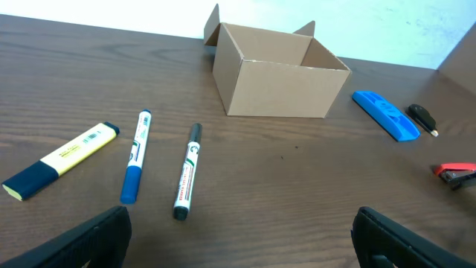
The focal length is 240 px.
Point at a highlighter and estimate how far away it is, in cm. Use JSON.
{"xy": [42, 173], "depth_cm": 22.8}
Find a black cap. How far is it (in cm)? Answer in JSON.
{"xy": [181, 211], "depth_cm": 23.7}
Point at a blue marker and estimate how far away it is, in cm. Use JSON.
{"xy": [137, 152], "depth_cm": 27.5}
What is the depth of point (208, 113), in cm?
38.1
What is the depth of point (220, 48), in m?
0.419
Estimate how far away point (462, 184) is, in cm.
38.6
